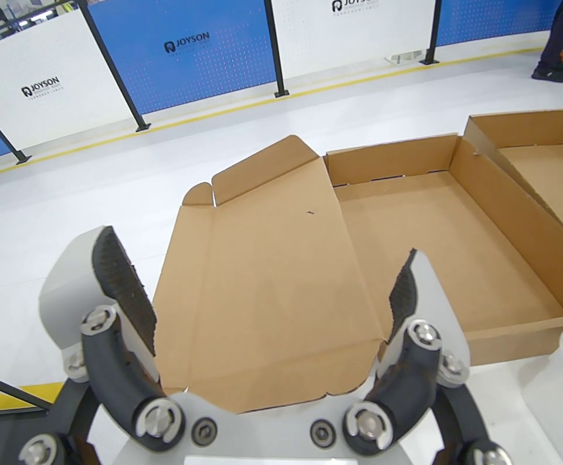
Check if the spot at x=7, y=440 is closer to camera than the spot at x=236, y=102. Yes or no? Yes.
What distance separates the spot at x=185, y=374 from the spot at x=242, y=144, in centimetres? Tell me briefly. roughly 202.5 centimeters
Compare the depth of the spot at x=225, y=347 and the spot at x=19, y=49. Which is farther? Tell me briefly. The spot at x=19, y=49, I'd say.
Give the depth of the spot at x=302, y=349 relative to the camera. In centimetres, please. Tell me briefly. Depth: 25.5 centimeters.
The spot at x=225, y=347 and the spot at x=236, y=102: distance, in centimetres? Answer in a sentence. My estimate is 287.4 centimeters.
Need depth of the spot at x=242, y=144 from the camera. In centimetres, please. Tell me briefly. Close to 212.4 centimeters.
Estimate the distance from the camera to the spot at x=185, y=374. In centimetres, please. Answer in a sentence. The depth is 28.0 centimeters.
